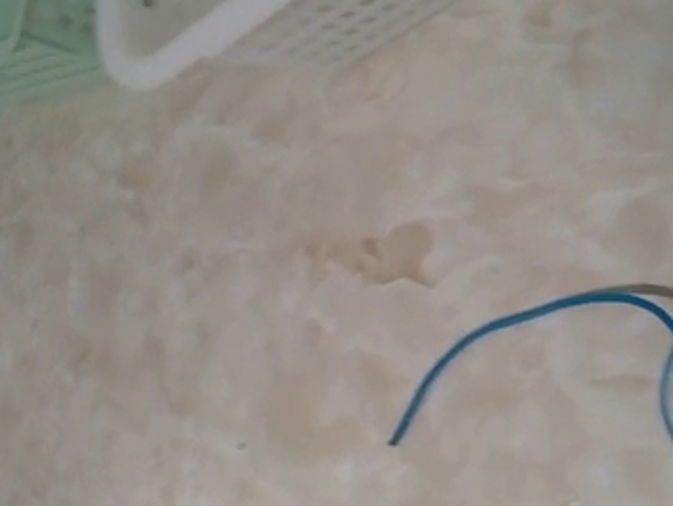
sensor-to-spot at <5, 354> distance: 59 cm.
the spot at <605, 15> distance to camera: 30 cm.
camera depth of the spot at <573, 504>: 28 cm.
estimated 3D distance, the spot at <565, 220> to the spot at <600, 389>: 6 cm.
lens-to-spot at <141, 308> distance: 48 cm.
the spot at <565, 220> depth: 30 cm.
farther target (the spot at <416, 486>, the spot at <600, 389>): The spot at <416, 486>.
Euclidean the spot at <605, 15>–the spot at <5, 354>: 47 cm.
